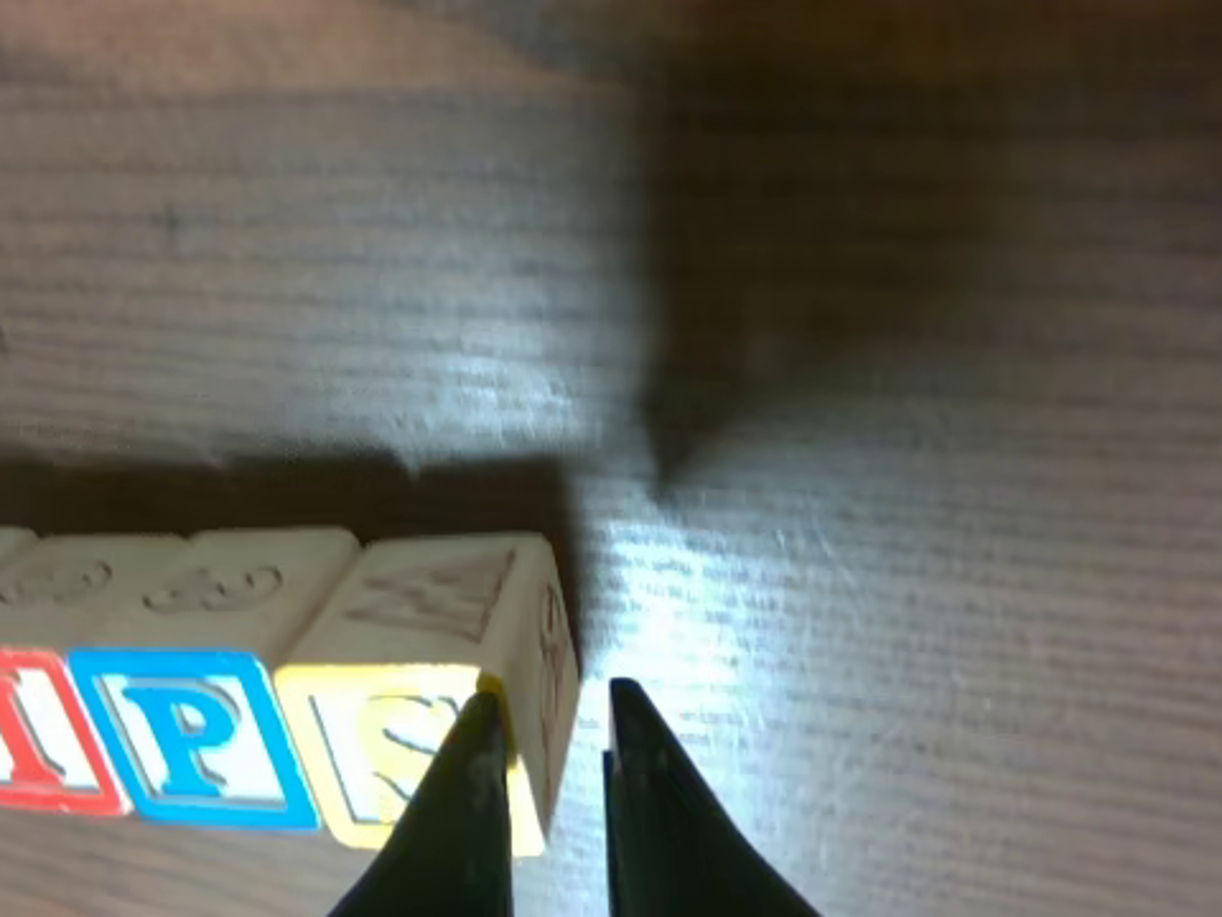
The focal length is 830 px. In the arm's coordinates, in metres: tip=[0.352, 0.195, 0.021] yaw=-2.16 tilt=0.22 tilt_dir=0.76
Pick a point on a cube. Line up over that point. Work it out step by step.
Cube: at (436, 625)
Spot straight below the gripper: (565, 658)
Gap right in the image ≈ -0.015 m
Gap up in the image ≈ 0.009 m
Image right, in the arm's axes = (cos(yaw), sin(yaw)) = (cos(-2.16), sin(-2.16)) = (-0.556, -0.831)
Image up, in the arm's axes = (-sin(yaw), cos(yaw)) = (0.831, -0.556)
Move = gap right × image right + gap up × image up = -0.015 × (-0.556, -0.831) + 0.009 × (0.831, -0.556) = (0.016, 0.007) m
New position = tip + move = (0.352, 0.195) + (0.016, 0.007) = (0.368, 0.202) m
Distance to move = √(0.016² + 0.007²) = 0.017 m
Already lined up (within 0.02 m)? 0.017 < 0.02, so yes
